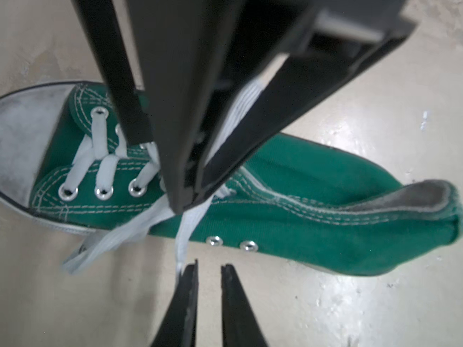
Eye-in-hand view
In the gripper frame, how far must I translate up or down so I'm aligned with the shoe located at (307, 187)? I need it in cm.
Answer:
up: 1.0 centimetres
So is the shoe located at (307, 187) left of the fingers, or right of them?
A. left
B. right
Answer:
B. right
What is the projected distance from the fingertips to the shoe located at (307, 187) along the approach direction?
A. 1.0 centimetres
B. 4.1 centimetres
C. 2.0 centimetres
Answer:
B. 4.1 centimetres
